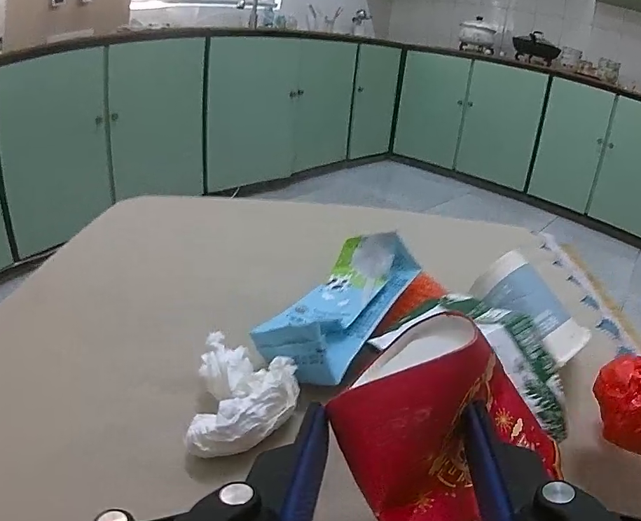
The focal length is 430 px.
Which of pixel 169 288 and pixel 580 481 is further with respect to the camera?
pixel 169 288

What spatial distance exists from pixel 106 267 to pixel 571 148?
7.037ft

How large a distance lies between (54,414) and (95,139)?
1.433 meters

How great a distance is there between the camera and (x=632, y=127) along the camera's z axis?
157.8 centimetres

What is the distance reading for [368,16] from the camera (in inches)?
104.77

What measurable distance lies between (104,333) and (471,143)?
7.588 feet

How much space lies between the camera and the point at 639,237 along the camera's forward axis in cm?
169.6

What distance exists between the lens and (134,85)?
138.6 cm

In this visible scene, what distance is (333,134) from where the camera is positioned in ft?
7.286

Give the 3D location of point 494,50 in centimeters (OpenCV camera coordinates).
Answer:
(100.0, -132.6, 225.5)

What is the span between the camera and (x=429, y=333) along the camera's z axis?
11.1cm

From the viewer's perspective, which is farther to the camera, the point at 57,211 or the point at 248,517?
the point at 57,211

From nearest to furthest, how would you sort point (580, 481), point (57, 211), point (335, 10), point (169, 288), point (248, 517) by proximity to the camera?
point (248, 517) < point (580, 481) < point (169, 288) < point (57, 211) < point (335, 10)

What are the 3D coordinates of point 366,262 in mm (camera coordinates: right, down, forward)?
(31, 2, 283)

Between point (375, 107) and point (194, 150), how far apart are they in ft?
3.842

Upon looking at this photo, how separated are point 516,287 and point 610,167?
6.682 ft

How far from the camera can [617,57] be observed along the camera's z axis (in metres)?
1.863

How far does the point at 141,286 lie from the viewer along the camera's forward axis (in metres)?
0.329

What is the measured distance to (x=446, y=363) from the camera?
97 mm

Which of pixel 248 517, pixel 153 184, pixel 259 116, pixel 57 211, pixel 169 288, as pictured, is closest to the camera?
pixel 248 517

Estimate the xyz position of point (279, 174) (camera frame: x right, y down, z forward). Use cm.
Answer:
(-20.4, -41.8, 205.4)

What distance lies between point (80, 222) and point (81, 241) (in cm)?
123.3

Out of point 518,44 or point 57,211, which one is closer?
point 57,211
